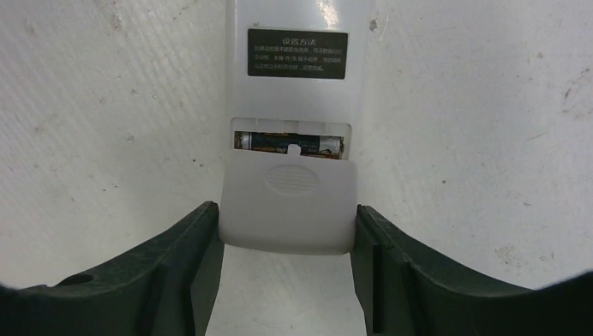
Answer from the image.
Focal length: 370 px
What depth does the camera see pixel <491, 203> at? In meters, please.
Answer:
Around 0.187 m.
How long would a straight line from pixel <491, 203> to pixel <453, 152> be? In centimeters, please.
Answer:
Around 3.6 cm.
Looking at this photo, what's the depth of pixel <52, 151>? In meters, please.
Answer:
Around 0.164 m.
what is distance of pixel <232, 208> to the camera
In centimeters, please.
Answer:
Around 13.3 cm.
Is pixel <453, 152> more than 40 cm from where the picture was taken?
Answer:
No.
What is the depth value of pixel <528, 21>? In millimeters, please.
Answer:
Around 156 mm.
